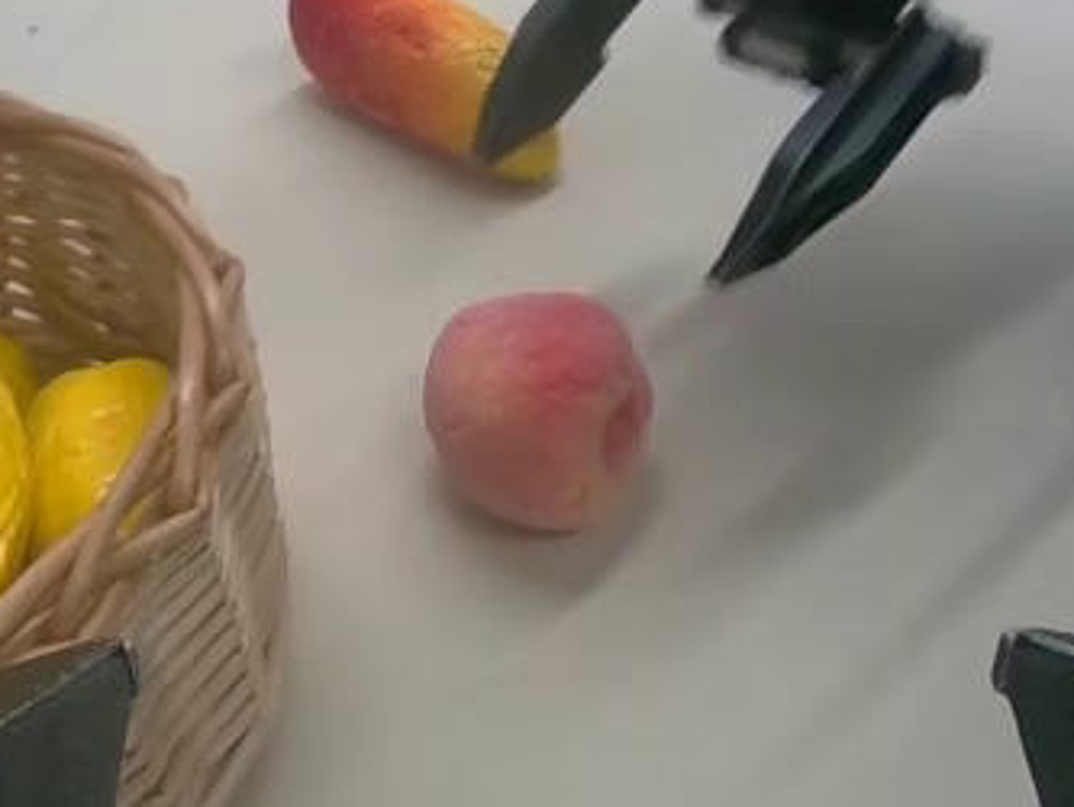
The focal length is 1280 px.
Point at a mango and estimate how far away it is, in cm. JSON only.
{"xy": [417, 59], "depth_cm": 40.0}
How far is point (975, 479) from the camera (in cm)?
33.9
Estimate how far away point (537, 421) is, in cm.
29.9
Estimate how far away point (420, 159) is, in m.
0.440
